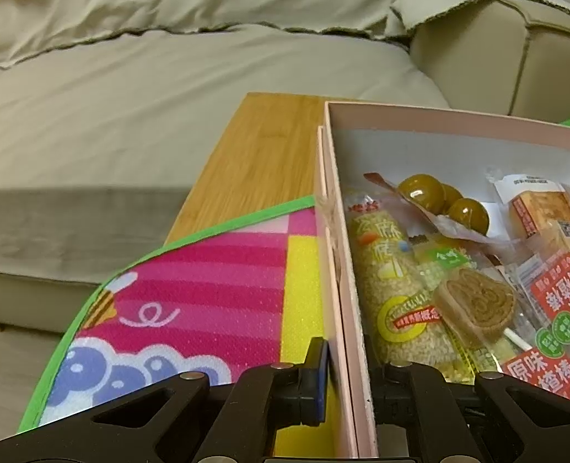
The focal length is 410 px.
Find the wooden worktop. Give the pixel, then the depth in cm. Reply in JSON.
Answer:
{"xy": [265, 143], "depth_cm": 33.5}

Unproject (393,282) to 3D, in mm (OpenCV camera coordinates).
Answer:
(44, 21, 165)

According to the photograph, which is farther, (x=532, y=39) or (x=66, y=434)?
(x=532, y=39)

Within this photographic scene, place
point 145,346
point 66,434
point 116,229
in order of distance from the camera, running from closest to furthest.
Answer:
point 66,434
point 145,346
point 116,229

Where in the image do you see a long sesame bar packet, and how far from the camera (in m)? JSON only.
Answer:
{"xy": [392, 291], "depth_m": 0.162}

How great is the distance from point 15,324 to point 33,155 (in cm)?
38.7

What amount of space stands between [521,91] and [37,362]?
2.913 feet

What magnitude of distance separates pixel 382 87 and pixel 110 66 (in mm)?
489

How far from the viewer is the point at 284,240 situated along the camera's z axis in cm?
23.0

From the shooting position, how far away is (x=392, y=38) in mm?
846

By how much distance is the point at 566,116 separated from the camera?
0.368 meters

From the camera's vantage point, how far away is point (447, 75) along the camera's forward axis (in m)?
0.579

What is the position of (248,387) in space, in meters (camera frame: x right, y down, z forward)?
(-0.009, 0.034, 0.085)

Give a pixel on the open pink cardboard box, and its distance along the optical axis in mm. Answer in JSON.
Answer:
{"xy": [475, 132], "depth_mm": 214}

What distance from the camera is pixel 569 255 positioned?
0.162m

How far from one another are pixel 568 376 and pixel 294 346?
0.117 metres

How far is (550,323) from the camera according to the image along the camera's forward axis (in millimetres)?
141

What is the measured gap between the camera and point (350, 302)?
116 millimetres

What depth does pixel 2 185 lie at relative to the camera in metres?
0.471

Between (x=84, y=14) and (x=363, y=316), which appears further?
(x=84, y=14)
